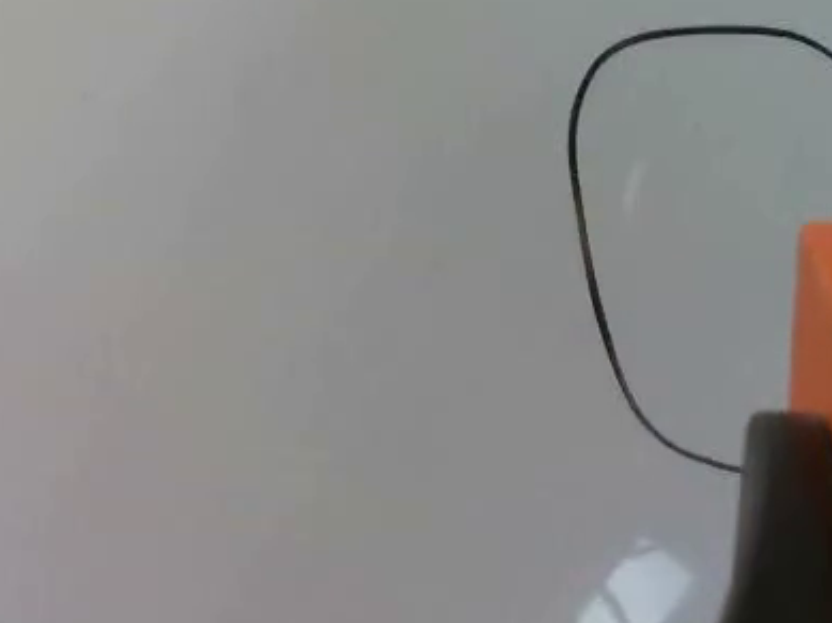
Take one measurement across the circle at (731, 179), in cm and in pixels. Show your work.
Real size ≈ 8.7 cm
Edges: (620, 348), (811, 59)
Size in the image = √((811 - 620)² + (348 - 59)²) = 346 px
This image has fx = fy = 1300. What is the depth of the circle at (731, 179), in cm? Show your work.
Distance = focal length × real size / size in the image = 1300 × 8.7 / 346 = 32.7 cm
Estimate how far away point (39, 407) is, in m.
0.285
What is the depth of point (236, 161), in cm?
30.2
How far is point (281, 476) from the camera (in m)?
0.289
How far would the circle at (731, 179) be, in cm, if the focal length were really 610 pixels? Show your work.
Distance = focal length × real size / size in the image = 610 × 8.7 / 346 = 15.3 cm
